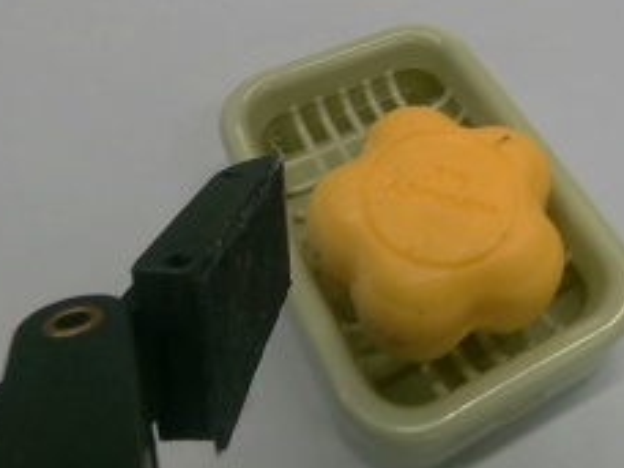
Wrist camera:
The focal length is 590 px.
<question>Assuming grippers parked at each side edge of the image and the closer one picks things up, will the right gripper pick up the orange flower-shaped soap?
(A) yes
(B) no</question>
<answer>A</answer>
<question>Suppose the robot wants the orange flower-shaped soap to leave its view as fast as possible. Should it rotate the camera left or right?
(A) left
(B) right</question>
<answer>A</answer>
